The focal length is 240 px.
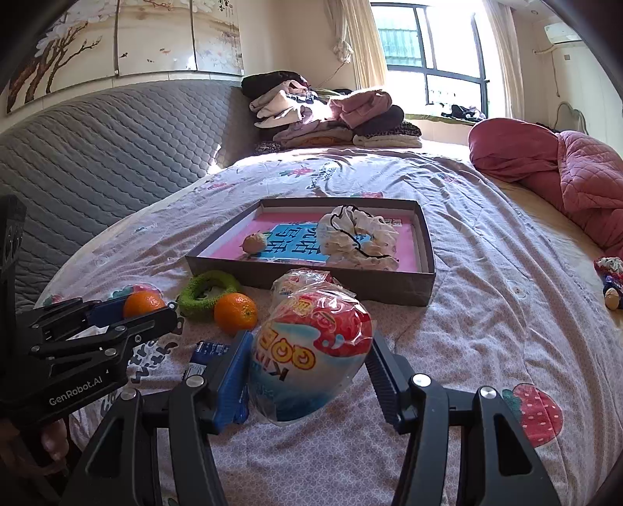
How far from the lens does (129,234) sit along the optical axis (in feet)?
1.54

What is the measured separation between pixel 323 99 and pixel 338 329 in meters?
1.87

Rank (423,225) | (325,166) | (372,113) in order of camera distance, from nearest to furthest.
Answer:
1. (423,225)
2. (325,166)
3. (372,113)

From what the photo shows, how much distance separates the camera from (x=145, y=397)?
0.06 m

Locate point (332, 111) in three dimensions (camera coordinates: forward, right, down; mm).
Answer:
(1166, 137, -939)

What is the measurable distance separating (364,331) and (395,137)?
1.28 meters

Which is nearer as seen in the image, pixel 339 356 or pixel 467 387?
pixel 339 356

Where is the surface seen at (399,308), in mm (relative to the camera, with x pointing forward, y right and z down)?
(213, 85, 34)

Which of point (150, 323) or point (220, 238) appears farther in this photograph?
point (220, 238)

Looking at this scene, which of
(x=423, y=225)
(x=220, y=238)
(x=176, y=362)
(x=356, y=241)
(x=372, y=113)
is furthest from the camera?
(x=372, y=113)

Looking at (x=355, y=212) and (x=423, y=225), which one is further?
(x=423, y=225)

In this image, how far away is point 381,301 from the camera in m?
0.23

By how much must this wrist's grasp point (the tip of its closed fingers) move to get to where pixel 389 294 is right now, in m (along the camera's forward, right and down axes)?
(0.091, 0.076, -0.015)

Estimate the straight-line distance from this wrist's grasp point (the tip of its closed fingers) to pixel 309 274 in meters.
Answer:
0.07

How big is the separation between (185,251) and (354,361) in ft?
1.22

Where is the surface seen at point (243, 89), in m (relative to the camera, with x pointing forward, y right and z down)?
(1.189, -0.429, -1.205)

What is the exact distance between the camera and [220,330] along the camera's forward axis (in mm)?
214

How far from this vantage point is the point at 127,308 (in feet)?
0.46

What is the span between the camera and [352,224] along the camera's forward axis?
0.27 m

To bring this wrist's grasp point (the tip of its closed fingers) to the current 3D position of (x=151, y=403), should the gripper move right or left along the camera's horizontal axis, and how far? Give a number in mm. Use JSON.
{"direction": "left", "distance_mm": 58}

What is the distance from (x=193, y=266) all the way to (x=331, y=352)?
0.26 meters

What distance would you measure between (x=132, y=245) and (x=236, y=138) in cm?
102.9

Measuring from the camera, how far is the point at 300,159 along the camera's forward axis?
83.3 centimetres

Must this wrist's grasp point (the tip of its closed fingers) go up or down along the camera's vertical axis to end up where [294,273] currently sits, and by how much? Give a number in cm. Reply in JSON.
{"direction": "up", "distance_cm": 3.5}

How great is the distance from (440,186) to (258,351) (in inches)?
22.72

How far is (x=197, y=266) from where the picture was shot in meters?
0.29

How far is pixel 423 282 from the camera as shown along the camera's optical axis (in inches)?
7.95
